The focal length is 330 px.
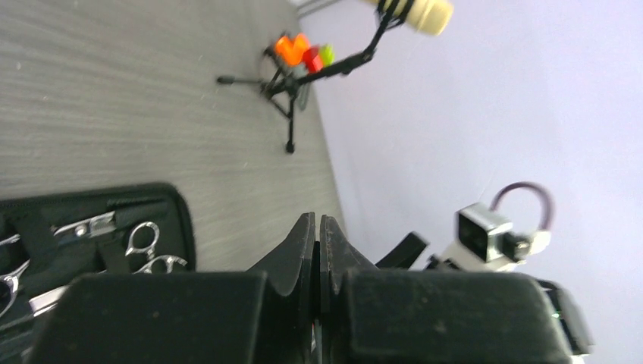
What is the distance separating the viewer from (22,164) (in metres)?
0.223

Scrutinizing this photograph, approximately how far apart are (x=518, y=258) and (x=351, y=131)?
0.588 meters

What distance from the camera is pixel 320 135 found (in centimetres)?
79.6

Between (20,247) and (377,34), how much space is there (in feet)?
1.433

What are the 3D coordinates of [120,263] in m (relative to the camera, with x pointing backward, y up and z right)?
(-0.254, -0.063, -0.157)

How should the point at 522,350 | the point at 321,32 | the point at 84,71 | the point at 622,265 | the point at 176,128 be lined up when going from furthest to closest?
the point at 321,32 > the point at 622,265 > the point at 176,128 > the point at 84,71 > the point at 522,350

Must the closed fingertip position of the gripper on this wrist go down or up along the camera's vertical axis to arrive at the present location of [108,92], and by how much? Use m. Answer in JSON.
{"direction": "up", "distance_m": 0.100}

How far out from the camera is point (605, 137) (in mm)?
637

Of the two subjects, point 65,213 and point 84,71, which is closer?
point 65,213

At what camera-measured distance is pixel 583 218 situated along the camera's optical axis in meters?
0.658

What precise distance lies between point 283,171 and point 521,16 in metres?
0.600

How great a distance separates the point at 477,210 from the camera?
30.4cm

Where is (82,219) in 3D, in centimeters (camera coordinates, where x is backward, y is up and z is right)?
(-24.1, -2.7, -17.8)

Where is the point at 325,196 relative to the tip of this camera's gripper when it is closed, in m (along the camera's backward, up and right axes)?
(-0.586, -0.012, 0.013)

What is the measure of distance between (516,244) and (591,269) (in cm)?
55.0

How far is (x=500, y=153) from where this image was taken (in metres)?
0.713

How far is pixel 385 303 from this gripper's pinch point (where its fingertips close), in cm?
11.6

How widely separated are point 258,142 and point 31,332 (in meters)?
0.498

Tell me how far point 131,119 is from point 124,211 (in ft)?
0.315

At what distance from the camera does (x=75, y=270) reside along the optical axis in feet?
0.758

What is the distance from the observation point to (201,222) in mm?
366

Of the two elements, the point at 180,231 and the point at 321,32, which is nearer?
the point at 180,231

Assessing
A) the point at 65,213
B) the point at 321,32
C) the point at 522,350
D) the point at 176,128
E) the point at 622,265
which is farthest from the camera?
the point at 321,32

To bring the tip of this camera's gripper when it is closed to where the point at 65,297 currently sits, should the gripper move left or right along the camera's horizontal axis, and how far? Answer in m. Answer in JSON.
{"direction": "left", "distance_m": 0.023}

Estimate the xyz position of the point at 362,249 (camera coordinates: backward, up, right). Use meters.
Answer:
(-0.839, -0.172, 0.104)

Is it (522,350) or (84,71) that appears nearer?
(522,350)

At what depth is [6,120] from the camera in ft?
0.722
